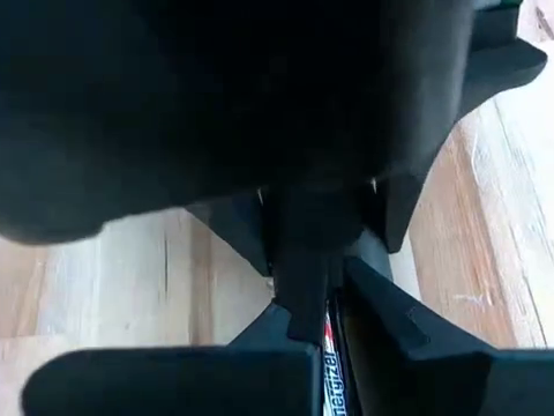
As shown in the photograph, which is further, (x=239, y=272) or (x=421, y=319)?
(x=239, y=272)

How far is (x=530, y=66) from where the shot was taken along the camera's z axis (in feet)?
0.25

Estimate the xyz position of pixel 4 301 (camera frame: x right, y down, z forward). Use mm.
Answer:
(-110, 38, 158)

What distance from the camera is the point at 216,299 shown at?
0.14 meters

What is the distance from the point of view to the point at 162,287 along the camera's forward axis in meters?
0.15

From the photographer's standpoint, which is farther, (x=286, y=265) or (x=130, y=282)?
(x=130, y=282)

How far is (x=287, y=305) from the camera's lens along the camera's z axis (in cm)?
7.4

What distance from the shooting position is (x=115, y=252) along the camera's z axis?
6.17 inches

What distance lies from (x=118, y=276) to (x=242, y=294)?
52 mm

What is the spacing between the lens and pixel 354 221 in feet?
0.41

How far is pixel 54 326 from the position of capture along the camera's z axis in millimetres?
151

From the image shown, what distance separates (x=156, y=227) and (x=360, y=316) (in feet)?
0.35

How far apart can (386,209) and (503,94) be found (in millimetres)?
84

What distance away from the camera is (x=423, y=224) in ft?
0.45

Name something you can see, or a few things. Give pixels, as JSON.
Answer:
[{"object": "battery", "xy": [331, 364]}]

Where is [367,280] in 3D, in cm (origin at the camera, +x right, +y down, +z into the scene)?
(2.1, 1.7, 8.5)

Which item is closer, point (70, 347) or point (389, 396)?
point (389, 396)
